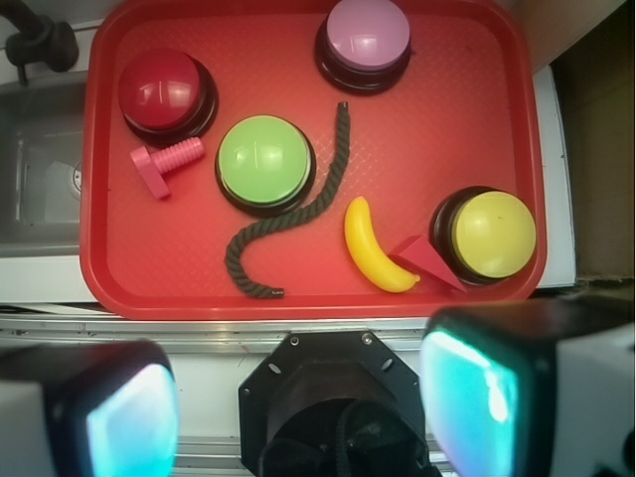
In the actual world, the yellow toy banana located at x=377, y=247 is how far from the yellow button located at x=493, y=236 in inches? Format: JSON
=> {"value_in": 4}
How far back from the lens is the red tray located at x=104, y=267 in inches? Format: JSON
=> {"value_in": 11}
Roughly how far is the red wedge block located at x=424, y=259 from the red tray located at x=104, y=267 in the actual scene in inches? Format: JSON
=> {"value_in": 11}
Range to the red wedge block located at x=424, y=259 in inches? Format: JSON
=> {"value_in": 11}
